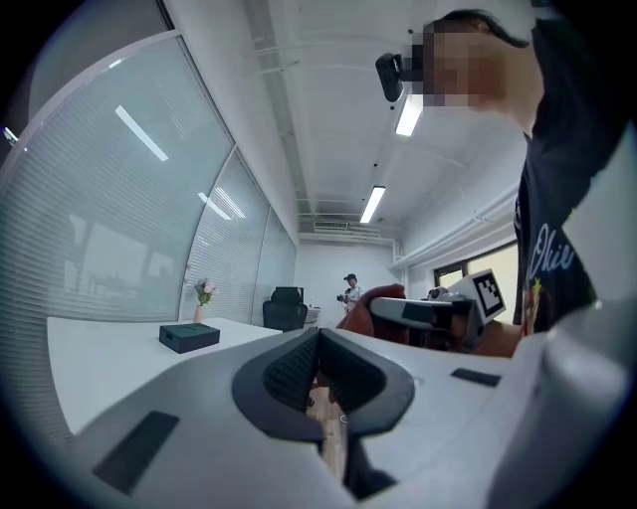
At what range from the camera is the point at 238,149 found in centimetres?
123.4

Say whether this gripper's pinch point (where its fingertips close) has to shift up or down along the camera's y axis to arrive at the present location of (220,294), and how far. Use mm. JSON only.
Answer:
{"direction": "down", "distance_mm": 320}

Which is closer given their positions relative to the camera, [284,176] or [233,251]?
[233,251]

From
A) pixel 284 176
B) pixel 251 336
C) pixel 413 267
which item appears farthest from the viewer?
pixel 413 267

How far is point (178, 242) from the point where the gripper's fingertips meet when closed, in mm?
1125

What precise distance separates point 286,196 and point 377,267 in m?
3.251

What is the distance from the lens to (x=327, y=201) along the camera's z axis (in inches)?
149.53

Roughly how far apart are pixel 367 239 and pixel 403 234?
3.713ft

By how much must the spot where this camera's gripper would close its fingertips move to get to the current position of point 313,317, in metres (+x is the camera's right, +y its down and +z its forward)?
(-0.150, 1.589, 3.575)

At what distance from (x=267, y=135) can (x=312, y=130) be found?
75.8 cm

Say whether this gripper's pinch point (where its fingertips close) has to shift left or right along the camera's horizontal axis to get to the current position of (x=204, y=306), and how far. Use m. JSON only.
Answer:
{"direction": "left", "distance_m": 0.916}

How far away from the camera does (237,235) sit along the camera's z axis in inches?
57.00

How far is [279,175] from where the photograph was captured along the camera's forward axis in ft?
7.941

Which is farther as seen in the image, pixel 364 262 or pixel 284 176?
pixel 364 262

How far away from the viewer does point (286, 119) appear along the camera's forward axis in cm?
189.7

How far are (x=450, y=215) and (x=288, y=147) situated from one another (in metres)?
3.317

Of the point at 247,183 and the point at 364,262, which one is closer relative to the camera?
the point at 247,183

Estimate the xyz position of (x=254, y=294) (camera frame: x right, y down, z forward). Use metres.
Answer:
(-0.859, 0.546, 1.881)

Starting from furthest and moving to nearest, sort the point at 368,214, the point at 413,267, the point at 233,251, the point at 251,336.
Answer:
the point at 413,267 > the point at 368,214 > the point at 233,251 > the point at 251,336

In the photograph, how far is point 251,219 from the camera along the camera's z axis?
5.606ft

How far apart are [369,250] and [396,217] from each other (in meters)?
1.274

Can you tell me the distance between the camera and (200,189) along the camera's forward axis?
886 millimetres

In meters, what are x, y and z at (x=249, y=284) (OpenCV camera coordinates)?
(-0.861, 0.384, 1.751)

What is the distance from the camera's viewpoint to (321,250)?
453.7 centimetres

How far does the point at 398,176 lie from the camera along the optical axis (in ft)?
8.354

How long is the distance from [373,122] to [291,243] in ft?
9.795

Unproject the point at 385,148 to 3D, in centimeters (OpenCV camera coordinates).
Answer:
(115.8, -182.6, 214.9)
